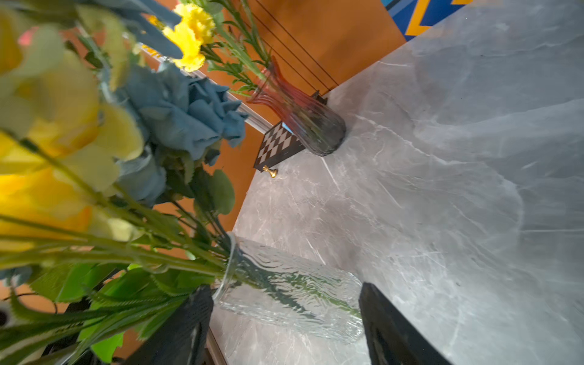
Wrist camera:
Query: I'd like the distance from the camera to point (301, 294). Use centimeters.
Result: 22.1 cm from the camera.
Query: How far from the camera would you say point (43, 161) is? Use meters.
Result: It's roughly 0.086 m from the lens.
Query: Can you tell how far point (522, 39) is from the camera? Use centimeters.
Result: The depth is 25.6 cm.
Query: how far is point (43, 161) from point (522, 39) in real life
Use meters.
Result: About 0.461 m, straight-line.
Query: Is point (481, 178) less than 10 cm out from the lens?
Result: No.
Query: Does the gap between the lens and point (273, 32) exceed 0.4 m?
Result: Yes.
